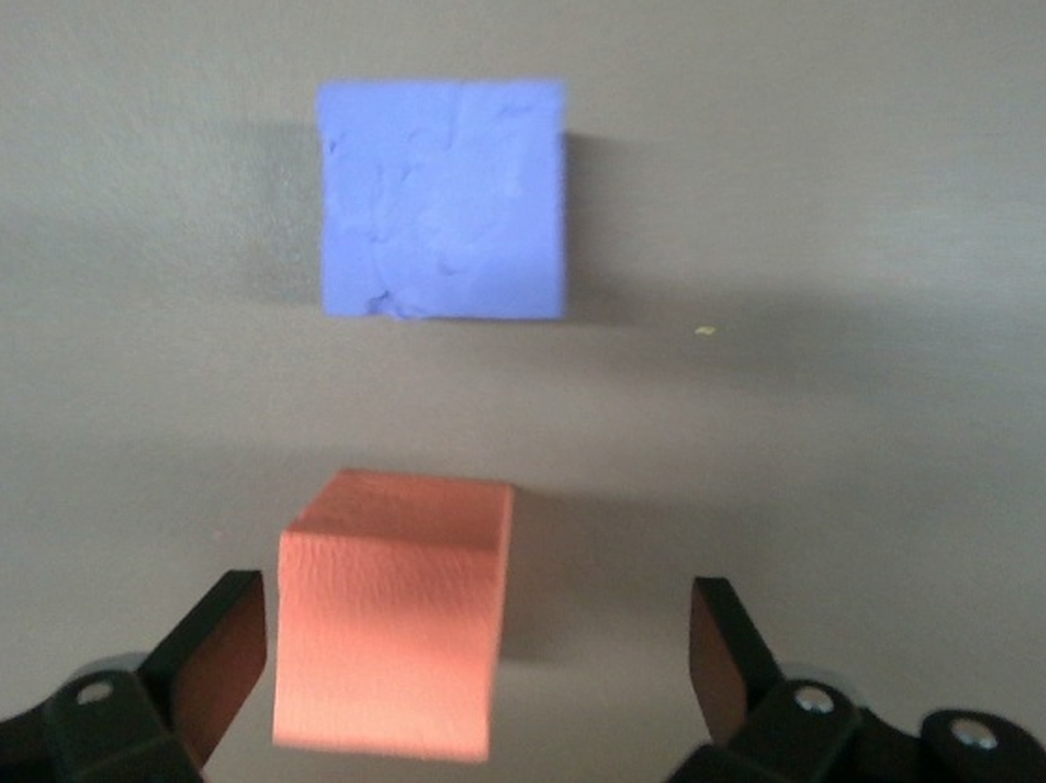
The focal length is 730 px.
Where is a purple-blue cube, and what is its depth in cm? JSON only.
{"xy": [446, 200], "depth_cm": 18.3}
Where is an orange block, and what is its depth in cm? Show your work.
Position in the image: (392, 636)
Opposite edges: (277, 605), (502, 624)
Span in the image = √((502 - 277)² + (624 - 605)²) = 226 px
Real span ≈ 6.0 cm
Distance = focal length · real span / span in the image = 730 · 6.0 / 226 = 19.4 cm
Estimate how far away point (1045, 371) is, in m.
0.242
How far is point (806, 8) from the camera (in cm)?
22.9
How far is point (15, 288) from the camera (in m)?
0.241
